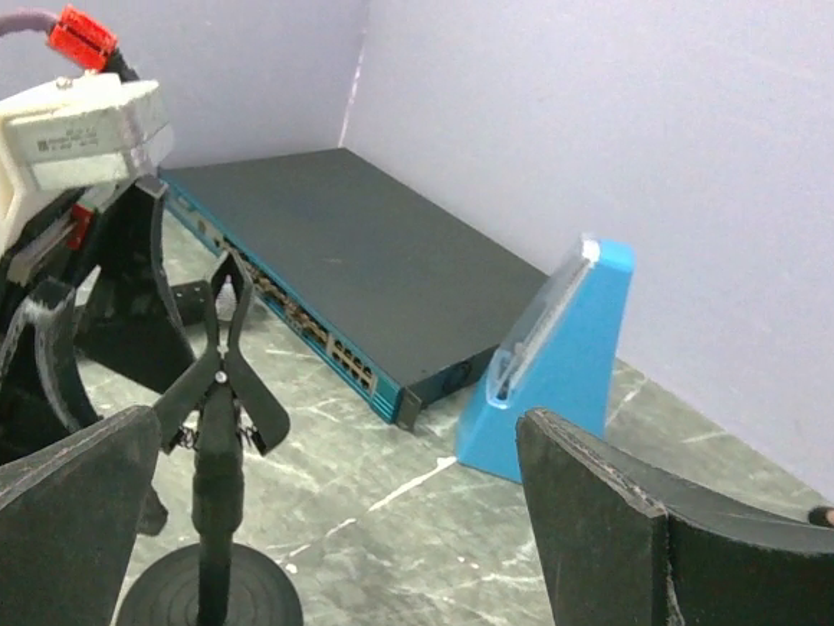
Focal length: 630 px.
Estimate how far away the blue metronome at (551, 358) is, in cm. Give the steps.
Actual size ≈ 8.9 cm
Edges: (508, 336), (609, 388)
Size in pixels = sqrt((609 - 508)^2 + (388 - 336)^2) = 114 px
Depth = focal length * actual size / size in pixels = 630 * 8.9 / 114 = 49.2 cm
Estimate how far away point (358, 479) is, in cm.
48.7
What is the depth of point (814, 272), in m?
0.538
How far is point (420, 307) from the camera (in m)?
0.617
